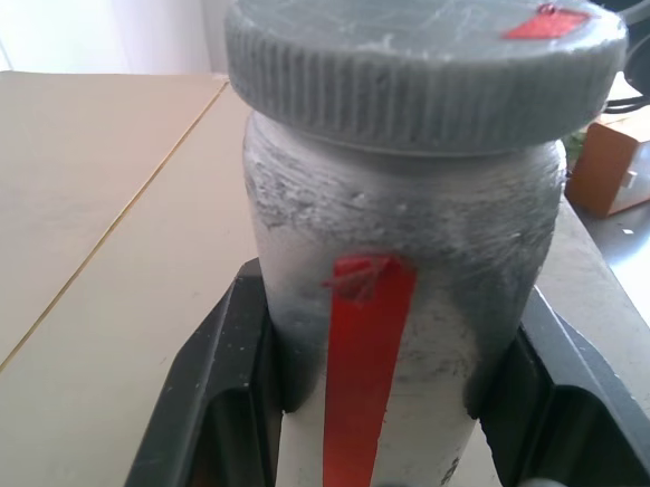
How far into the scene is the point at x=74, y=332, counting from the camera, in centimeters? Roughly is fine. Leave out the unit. 28
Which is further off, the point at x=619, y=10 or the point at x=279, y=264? point at x=619, y=10
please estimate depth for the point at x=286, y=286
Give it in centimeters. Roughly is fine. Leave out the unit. 6
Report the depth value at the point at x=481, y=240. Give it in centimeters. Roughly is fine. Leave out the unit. 5
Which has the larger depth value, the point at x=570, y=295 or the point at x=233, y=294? point at x=570, y=295
